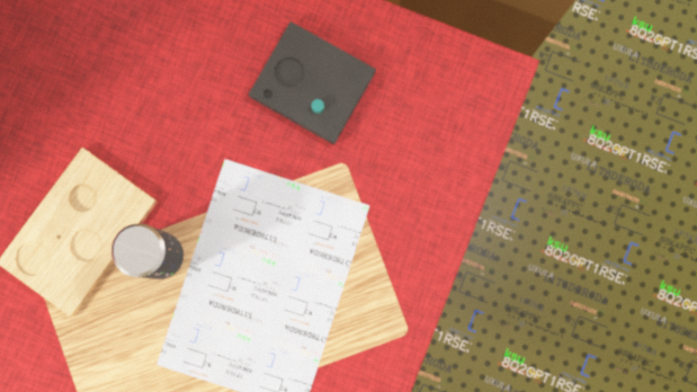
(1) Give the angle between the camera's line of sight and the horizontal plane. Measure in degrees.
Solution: 82
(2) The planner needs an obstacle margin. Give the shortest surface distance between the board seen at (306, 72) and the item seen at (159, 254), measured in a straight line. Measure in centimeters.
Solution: 22
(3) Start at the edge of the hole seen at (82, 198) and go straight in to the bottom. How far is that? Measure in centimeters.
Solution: 1
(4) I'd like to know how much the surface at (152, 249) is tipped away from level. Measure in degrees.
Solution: 0
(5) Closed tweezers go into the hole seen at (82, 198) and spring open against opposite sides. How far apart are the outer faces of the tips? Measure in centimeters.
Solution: 4
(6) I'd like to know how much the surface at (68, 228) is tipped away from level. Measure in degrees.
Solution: 0
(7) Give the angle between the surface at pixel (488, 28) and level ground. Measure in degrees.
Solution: 90
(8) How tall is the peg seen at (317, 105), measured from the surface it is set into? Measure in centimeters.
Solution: 1
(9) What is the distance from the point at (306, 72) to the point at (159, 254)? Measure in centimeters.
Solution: 32
